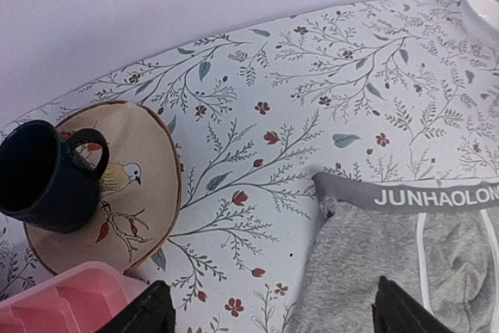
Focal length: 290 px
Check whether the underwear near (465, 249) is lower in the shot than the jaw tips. No
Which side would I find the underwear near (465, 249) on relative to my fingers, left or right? Right
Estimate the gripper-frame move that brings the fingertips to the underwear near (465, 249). Right: 21.3 cm / down: 12.7 cm / forward: 12.9 cm
